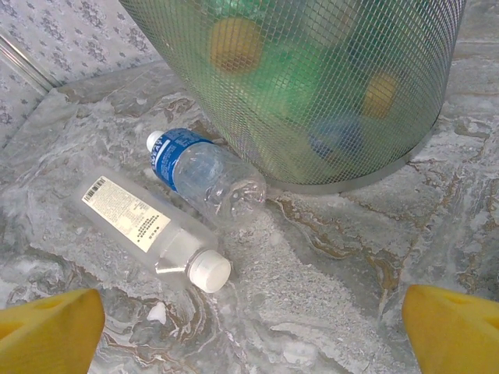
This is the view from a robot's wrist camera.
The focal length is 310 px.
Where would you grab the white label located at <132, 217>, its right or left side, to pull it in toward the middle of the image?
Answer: Right.
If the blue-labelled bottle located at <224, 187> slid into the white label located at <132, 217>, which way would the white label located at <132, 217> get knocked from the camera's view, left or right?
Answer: Left.
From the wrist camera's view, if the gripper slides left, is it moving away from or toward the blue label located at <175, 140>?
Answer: Toward.
